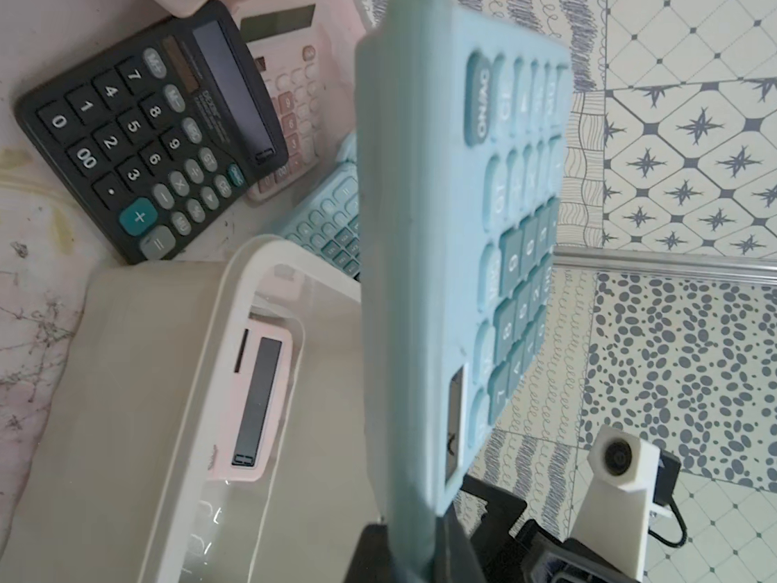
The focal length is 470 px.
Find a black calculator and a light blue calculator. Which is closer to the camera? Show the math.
Black calculator: at (157, 133), depth ≈ 30.3 cm
Light blue calculator: at (462, 96), depth ≈ 7.4 cm
Depths: 7.4 < 30.3
Closer: light blue calculator
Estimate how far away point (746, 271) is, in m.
0.813
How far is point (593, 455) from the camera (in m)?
0.305
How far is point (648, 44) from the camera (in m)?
0.519
